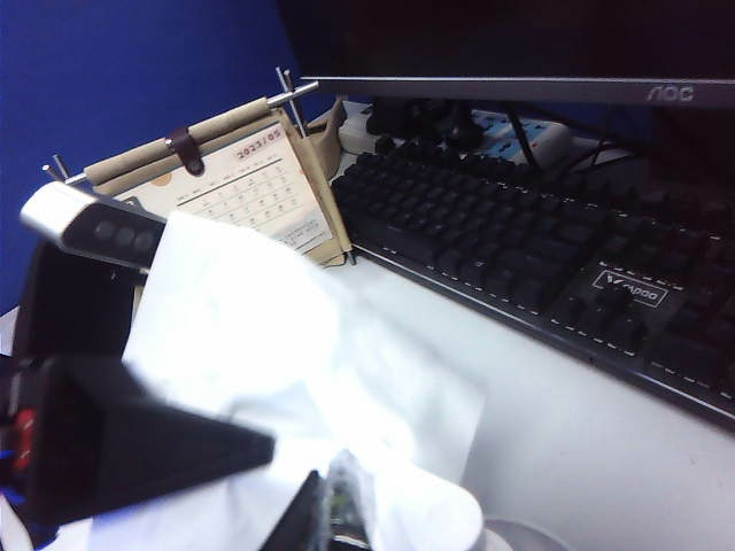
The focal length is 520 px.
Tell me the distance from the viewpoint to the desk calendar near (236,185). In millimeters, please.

447

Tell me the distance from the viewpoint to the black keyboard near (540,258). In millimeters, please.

361

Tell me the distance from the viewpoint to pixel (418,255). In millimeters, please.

420

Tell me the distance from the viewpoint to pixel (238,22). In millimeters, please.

649

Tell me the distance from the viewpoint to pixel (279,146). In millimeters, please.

445

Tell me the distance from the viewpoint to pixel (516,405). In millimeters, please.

328

